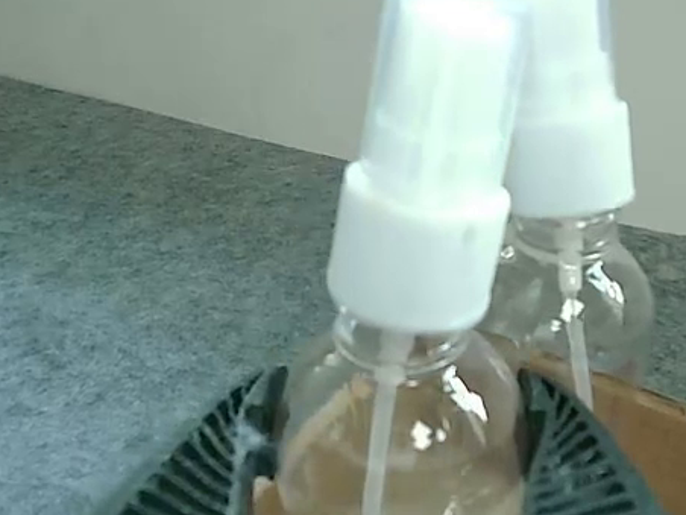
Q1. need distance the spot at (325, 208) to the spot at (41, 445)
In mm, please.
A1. 165 mm

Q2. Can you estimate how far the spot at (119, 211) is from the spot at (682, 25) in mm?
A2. 260 mm

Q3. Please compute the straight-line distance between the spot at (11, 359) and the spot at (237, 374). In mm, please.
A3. 81 mm

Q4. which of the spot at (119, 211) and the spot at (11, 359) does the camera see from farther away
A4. The spot at (119, 211)

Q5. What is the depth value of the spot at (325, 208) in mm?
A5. 333 mm

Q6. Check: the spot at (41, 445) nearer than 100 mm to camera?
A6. No

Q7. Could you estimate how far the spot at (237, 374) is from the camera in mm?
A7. 240 mm

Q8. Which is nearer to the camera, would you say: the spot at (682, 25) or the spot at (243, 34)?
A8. The spot at (682, 25)

